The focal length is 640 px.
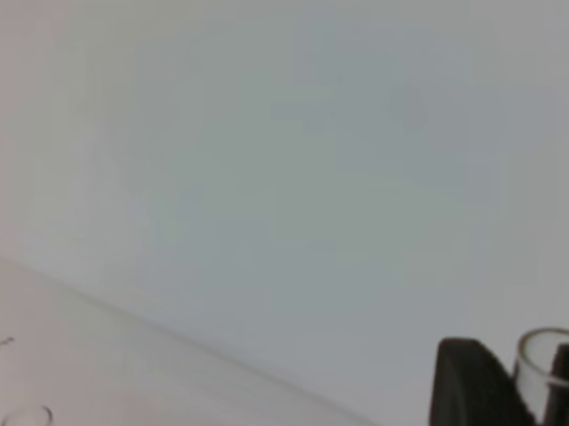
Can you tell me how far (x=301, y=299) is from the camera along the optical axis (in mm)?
416

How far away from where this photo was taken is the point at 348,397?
42.5cm

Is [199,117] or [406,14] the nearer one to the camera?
[406,14]

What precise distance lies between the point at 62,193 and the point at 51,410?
6.78 inches

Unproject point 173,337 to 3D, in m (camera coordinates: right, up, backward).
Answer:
(-0.086, -0.096, -0.487)

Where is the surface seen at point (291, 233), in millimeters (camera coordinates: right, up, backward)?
(5, -13, -401)

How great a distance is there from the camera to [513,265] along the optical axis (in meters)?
0.337

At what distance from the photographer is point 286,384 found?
0.449 m

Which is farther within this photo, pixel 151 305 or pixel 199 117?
pixel 151 305

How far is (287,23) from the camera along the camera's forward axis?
348 millimetres

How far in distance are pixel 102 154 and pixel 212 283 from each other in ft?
0.405

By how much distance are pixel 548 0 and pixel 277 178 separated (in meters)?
0.174

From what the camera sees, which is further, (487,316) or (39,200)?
(39,200)

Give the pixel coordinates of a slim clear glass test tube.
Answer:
(560, 374)

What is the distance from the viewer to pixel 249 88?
376 mm

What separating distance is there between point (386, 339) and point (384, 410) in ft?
0.175

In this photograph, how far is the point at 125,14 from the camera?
0.401 metres

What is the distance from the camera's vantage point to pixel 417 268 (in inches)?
14.40
